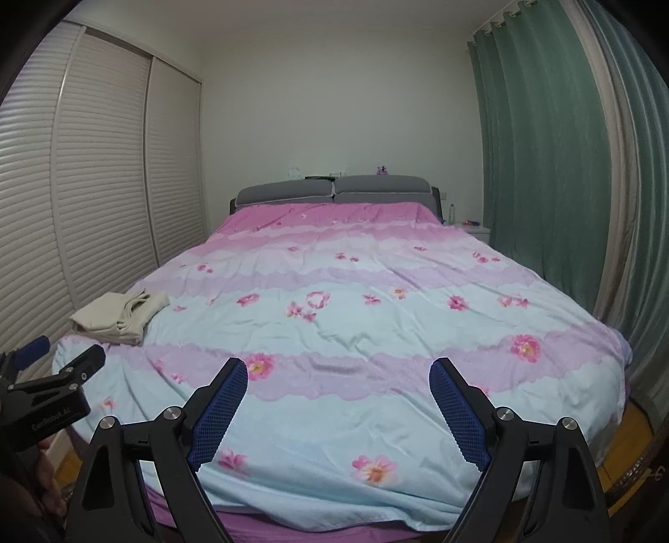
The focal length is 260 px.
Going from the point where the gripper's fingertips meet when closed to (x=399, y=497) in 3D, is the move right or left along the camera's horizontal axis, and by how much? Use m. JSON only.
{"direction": "right", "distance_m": 0.073}

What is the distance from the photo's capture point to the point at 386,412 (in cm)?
37.2

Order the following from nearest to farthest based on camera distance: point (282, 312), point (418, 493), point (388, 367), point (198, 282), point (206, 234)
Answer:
point (418, 493) < point (388, 367) < point (282, 312) < point (198, 282) < point (206, 234)

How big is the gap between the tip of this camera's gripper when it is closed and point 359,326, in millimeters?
459

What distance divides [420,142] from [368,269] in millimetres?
2004

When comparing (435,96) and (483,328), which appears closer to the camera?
(483,328)

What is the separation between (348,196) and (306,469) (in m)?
2.102

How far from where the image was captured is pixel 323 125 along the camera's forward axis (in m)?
2.144

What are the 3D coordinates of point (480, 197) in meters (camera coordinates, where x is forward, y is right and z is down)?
(2.277, 1.490, -0.943)

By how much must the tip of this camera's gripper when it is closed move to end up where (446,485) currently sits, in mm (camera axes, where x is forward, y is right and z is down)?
(102, 136, 214)

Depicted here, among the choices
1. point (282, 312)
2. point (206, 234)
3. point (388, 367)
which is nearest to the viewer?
point (388, 367)

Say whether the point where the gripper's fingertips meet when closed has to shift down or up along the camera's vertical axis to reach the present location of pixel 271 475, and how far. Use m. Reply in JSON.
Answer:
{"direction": "down", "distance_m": 0.194}

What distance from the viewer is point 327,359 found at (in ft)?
1.682

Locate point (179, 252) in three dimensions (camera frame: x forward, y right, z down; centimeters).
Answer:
(198.9, -141.9, -32.0)

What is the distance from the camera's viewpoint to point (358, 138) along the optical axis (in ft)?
7.150

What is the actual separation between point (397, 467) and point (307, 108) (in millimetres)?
2714

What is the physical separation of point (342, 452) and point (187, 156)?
2.676 m

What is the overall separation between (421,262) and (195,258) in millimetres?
1052

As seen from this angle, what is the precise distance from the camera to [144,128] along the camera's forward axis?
1251 millimetres

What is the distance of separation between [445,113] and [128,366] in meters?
2.919

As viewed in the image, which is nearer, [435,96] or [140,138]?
[140,138]

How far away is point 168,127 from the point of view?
60.97 inches

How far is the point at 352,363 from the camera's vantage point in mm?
502

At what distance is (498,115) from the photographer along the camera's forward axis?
61.87 inches

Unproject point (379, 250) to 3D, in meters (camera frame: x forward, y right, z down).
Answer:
(1.018, 0.165, -0.148)

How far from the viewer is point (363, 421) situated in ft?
1.164

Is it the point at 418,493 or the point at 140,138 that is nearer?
the point at 418,493
